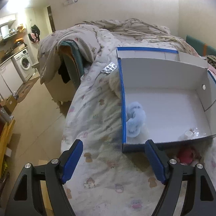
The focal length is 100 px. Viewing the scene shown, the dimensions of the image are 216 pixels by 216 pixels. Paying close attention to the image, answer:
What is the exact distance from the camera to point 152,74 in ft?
0.965

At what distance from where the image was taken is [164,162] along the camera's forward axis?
0.066m

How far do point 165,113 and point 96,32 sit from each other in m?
1.034

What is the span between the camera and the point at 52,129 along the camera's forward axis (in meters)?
0.912

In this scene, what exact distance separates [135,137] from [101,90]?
9.45 inches

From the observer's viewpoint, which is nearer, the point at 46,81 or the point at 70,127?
the point at 70,127

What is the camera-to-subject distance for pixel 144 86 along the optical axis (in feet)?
1.130

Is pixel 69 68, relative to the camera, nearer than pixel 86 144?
No

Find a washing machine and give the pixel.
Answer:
(24,62)

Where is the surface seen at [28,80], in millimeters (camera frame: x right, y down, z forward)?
(-2106, -754, 2031)

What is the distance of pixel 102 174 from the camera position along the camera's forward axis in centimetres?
21.0

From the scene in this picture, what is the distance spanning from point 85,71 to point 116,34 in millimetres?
967

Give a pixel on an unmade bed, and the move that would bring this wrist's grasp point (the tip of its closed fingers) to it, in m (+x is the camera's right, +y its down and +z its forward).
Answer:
(98, 102), offset (-0.042, -0.059, 0.239)

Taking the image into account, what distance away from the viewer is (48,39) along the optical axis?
56.4cm

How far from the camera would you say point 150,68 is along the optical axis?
274 mm

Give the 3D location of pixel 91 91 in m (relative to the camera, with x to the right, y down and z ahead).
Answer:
(-0.065, -0.068, 0.407)

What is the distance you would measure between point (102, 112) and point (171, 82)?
10.55 inches

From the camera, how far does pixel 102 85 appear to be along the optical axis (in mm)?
423

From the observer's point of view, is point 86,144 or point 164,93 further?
point 164,93
